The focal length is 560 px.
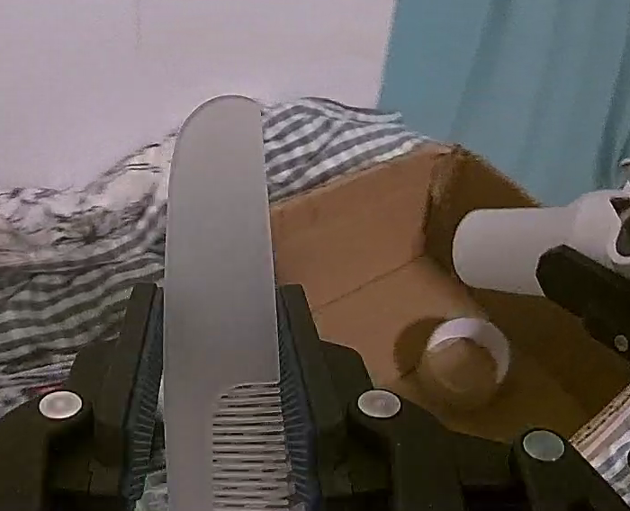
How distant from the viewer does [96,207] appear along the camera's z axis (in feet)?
1.374

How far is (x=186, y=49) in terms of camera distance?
1.505 feet

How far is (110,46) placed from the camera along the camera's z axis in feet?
1.320

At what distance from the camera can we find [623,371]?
0.356m

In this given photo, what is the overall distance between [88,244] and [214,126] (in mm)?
342

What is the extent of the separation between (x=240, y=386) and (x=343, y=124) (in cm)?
43.4

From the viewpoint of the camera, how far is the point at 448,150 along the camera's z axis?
41.7 cm

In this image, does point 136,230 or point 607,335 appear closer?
point 607,335

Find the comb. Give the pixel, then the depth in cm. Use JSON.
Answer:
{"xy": [227, 354], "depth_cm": 10.4}

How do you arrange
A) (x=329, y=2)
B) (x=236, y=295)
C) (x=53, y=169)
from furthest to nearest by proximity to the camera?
1. (x=329, y=2)
2. (x=53, y=169)
3. (x=236, y=295)

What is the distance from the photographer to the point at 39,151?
0.409m

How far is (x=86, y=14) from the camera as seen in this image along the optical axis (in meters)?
0.370

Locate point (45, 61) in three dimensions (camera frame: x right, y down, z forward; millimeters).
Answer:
(-205, -144, 369)

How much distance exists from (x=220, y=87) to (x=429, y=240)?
0.797 ft

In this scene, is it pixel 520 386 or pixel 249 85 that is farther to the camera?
pixel 249 85

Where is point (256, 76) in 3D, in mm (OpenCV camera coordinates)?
(-57, -180, 537)

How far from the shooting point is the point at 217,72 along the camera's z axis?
19.65 inches

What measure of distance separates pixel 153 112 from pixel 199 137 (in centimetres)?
38.5
